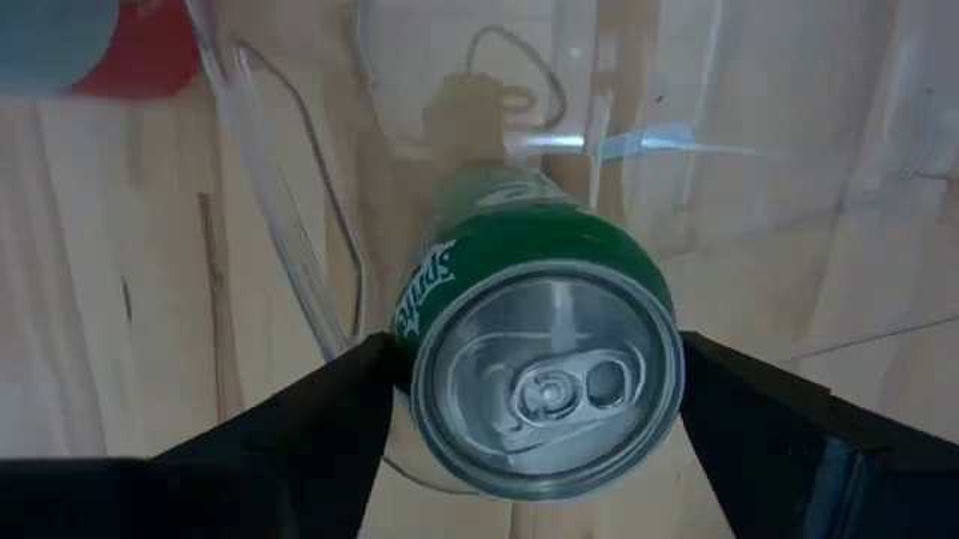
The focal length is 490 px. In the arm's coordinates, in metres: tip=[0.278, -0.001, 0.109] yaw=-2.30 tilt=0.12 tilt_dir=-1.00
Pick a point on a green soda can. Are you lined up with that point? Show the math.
Green soda can: at (547, 375)
Spot straight below the gripper: (527, 358)
Error right in the image ≈ 0.002 m
Error up in the image ≈ 0.001 m
Image right, in the arm's axes = (cos(yaw), sin(yaw)) = (cos(-2.30), sin(-2.30)) = (-0.666, -0.746)
Image up, in the arm's axes = (-sin(yaw), cos(yaw)) = (0.746, -0.666)
Move = error right × image right + error up × image up = 0.002 × (-0.666, -0.746) + 0.001 × (0.746, -0.666) = (-0.001, -0.002) m
Target = tip + move = (0.278, -0.001) + (-0.001, -0.002) = (0.277, -0.003) m
Length of the move = √((-0.001)² + (-0.002)²) = 0.002 m
Lined up (within 0.02 m)? 0.002 < 0.02, so yes
